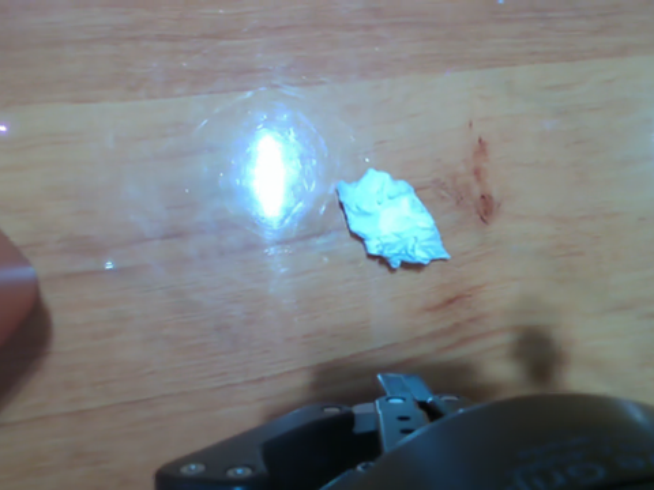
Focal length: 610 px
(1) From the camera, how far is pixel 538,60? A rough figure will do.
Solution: 377 mm
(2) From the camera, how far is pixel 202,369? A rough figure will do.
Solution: 362 mm
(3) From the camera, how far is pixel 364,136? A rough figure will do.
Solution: 370 mm
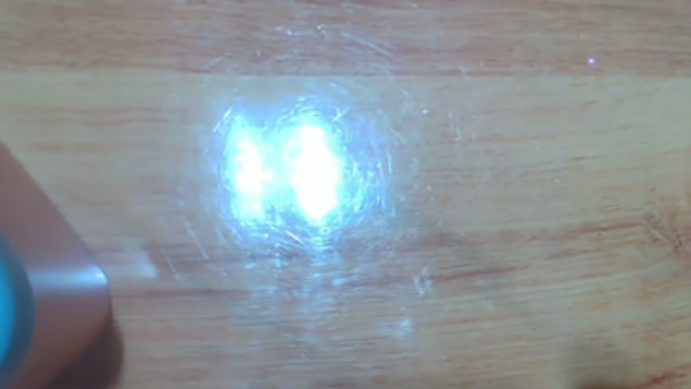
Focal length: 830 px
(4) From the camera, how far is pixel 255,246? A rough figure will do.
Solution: 374 mm
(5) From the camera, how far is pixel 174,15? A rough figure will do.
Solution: 384 mm
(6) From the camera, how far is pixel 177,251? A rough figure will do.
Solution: 373 mm
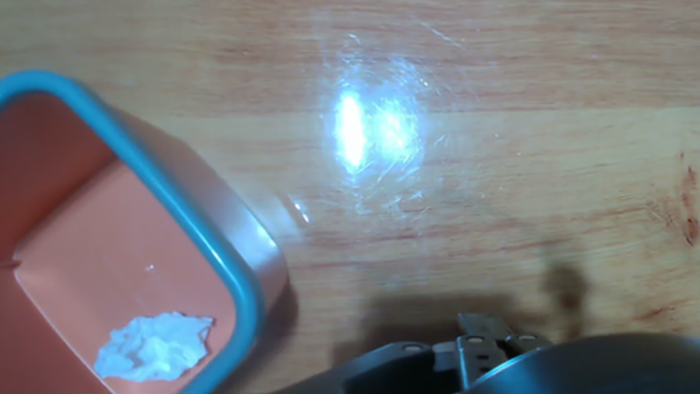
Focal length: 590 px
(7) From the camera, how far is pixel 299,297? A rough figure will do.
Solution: 399 mm
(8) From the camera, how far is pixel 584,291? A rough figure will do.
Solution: 390 mm
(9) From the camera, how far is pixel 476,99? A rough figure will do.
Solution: 394 mm
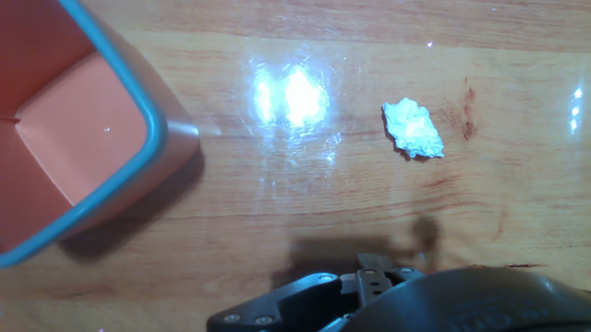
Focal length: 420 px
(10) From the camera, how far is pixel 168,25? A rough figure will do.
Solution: 397 mm
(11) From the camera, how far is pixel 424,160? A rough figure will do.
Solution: 401 mm
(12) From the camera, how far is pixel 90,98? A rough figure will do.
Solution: 393 mm
